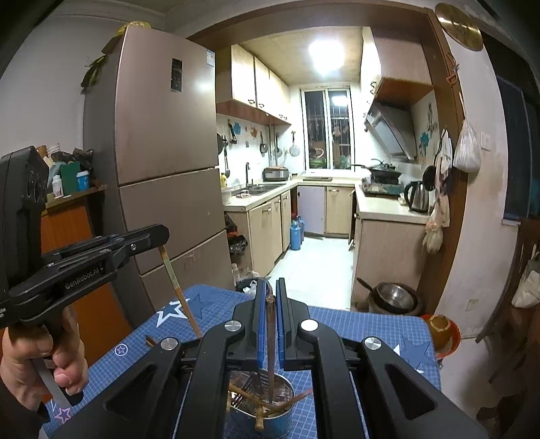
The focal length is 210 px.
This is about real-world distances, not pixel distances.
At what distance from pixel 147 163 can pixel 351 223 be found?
239.1cm

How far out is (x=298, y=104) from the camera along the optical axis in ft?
9.248

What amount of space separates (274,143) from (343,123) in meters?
1.147

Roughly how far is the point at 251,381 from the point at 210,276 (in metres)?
0.847

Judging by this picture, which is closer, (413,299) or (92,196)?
(92,196)

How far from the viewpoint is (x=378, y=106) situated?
1.399m

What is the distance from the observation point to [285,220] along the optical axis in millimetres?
2398

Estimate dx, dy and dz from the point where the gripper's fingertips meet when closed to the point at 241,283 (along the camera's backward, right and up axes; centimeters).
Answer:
(-142.7, -21.8, -37.6)

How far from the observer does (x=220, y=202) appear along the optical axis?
3.624ft

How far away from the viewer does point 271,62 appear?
1876 mm

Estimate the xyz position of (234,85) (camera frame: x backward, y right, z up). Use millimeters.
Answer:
(-1433, -295, 1216)

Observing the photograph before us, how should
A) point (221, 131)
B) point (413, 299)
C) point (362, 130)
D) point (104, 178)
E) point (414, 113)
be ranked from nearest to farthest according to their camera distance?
point (104, 178)
point (413, 299)
point (414, 113)
point (221, 131)
point (362, 130)

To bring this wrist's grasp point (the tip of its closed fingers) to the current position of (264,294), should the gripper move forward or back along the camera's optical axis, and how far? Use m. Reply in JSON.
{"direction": "back", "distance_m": 0.019}

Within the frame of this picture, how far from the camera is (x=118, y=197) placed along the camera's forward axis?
60.2cm

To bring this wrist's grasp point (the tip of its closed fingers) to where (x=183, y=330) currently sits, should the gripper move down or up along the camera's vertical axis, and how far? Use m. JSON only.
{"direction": "down", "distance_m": 0.238}

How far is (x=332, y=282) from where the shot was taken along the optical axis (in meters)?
1.881

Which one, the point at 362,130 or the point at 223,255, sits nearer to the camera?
the point at 223,255

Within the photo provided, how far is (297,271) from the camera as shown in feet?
7.034

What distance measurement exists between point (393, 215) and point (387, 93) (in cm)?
95.4

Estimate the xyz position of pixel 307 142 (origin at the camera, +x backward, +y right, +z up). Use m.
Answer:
(-3.087, 0.612, 1.396)

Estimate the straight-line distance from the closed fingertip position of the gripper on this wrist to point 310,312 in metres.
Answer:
0.470

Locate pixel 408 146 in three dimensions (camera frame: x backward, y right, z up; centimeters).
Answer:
(-141.4, 121.7, 72.5)

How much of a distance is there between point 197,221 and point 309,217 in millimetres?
2148

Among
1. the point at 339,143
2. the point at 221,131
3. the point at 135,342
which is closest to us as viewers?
the point at 135,342

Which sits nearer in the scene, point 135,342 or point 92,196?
point 135,342

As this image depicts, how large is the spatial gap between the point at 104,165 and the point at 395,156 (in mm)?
2460

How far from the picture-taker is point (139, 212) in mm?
665
